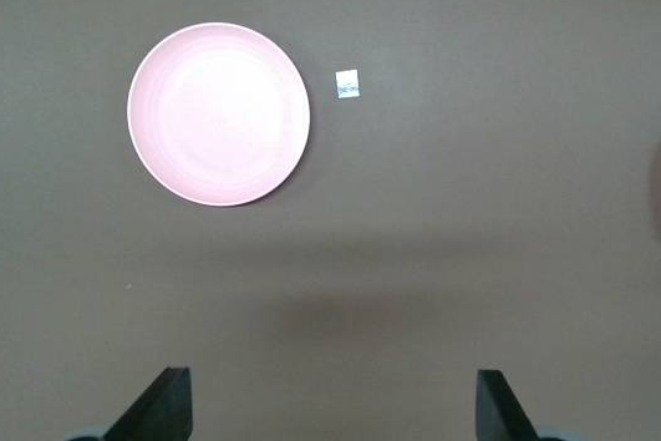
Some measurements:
Is 100cm forward too far, in the sense that the gripper's fingertips would go past the small white tag at (x=347, y=84)?
Answer: yes
In the wrist camera's frame, what's the left/right, up/down and forward/back translation from the pink plate at (x=218, y=113) to the small white tag at (x=347, y=84)?
Answer: right 14.6cm, then up 3.5cm, then forward 0.6cm
